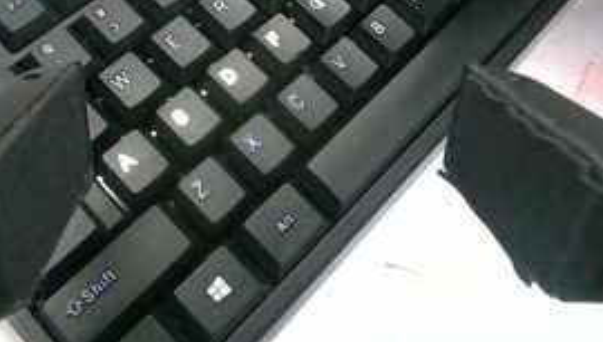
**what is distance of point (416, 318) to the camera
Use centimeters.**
approximately 14.7 centimeters

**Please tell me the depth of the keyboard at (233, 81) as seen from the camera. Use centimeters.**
approximately 13.5 centimeters

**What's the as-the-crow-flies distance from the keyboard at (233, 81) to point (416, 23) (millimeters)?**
approximately 65 millimeters

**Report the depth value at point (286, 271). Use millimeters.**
approximately 127 millimeters

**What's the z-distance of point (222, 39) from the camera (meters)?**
approximately 0.141 meters

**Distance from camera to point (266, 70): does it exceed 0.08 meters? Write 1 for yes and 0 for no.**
1

